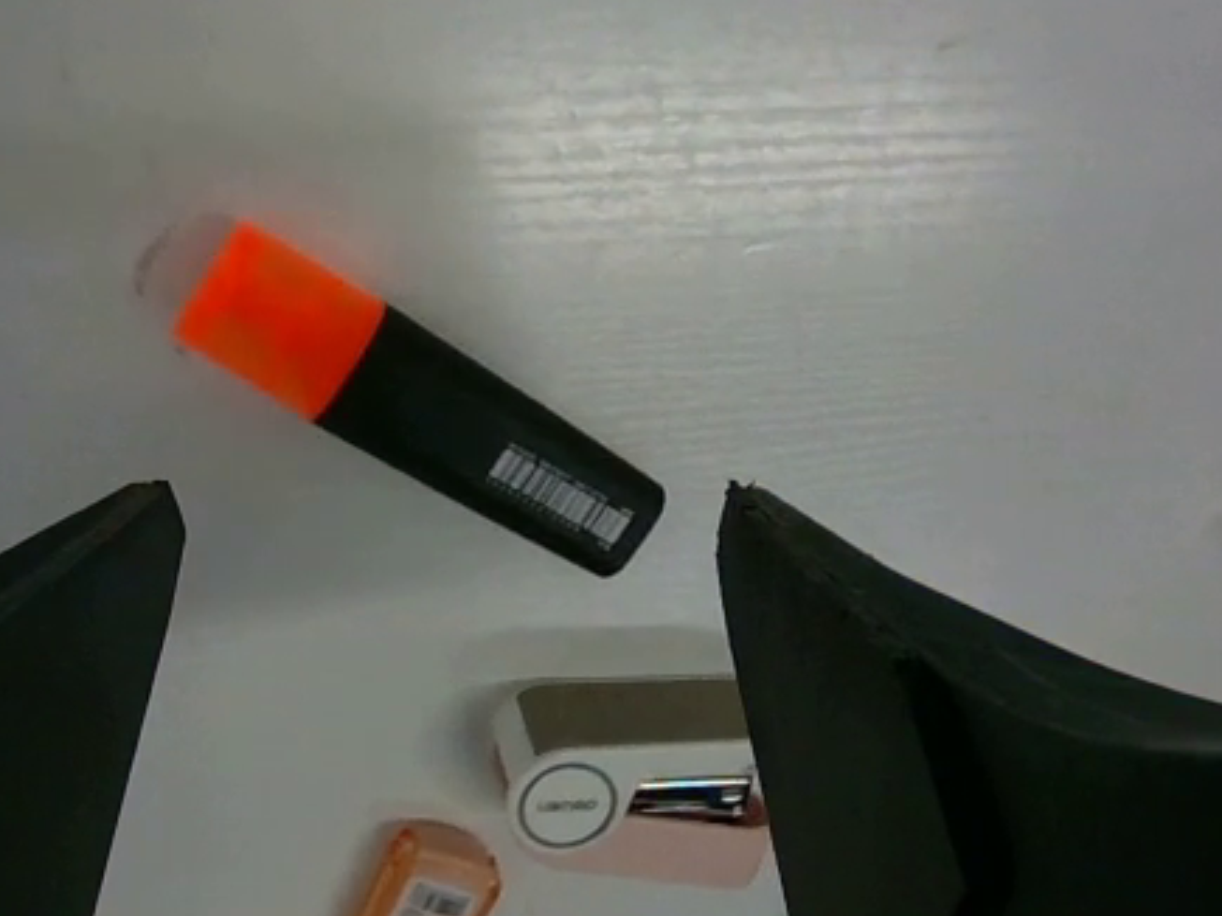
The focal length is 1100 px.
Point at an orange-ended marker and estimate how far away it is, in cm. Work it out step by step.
Location: (293, 327)
Edges: (202, 275), (644, 533)
Span in the image = √((644 − 202)² + (533 − 275)²) = 512 px
Actual span ≈ 10.3 cm
Depth = focal length × actual span ÷ span in the image = 1100 × 10.3 ÷ 512 = 22.1 cm
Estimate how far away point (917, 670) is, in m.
0.082
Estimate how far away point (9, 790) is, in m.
0.099
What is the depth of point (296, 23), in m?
0.206
